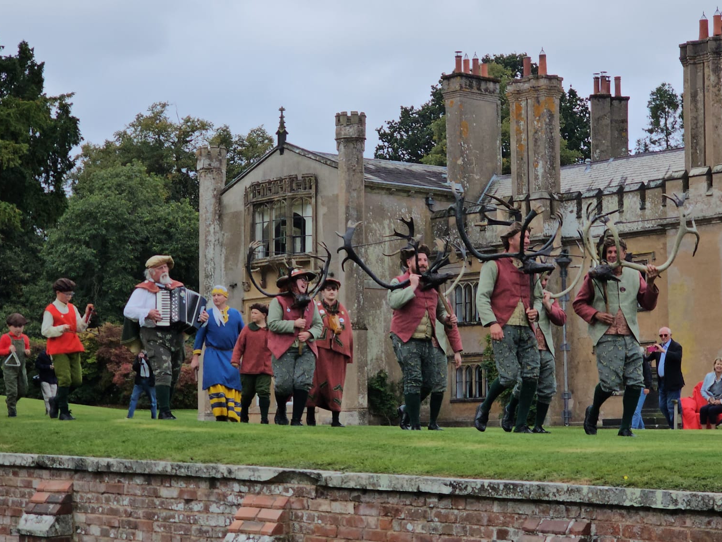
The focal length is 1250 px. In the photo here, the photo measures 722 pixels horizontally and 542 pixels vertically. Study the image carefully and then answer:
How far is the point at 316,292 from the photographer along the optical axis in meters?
16.6

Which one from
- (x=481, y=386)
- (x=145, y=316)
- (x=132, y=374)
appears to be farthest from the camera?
(x=132, y=374)

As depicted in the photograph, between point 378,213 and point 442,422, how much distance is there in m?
6.83

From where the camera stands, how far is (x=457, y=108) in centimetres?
4098

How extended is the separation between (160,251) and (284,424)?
123ft

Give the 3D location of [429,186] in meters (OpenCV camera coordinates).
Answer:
(2.20, -2.74, 40.40)

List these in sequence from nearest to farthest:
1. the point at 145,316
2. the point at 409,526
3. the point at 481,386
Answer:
the point at 409,526
the point at 145,316
the point at 481,386

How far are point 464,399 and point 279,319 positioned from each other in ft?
77.2

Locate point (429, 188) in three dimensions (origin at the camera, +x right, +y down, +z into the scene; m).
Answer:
(2.19, -2.64, 40.15)

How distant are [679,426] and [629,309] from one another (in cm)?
1048

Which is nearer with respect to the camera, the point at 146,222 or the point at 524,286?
the point at 524,286

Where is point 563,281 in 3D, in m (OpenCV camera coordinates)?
(5.91, 0.32, 36.53)

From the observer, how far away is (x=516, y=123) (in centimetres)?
3791

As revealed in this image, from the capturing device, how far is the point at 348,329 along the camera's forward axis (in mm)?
16689

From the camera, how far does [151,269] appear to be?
16.2 metres

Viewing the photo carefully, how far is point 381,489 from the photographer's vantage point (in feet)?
33.1

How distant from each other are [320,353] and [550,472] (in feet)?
23.9

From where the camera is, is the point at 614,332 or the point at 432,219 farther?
the point at 432,219

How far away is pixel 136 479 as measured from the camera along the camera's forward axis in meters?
12.1

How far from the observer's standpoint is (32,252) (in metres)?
56.4

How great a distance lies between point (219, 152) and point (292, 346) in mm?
28301

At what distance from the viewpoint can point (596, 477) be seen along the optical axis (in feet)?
30.0

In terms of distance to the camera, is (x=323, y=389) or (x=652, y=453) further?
(x=323, y=389)
